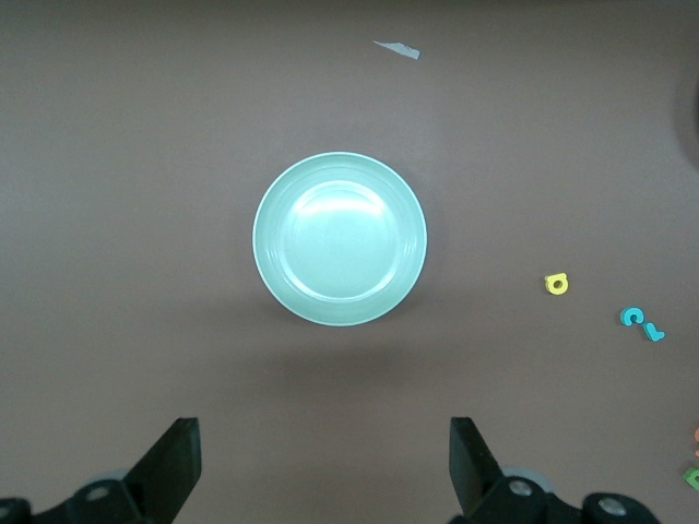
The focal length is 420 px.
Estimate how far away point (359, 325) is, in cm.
51.6
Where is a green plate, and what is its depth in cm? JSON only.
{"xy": [341, 231], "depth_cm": 50.0}
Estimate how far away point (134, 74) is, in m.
0.485
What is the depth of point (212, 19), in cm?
48.2
